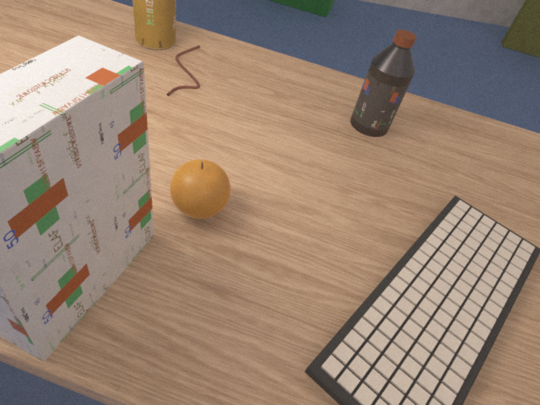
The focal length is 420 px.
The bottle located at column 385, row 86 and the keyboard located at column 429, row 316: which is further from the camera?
The bottle
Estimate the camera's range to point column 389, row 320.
Around 44 centimetres
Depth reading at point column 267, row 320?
Around 44 centimetres
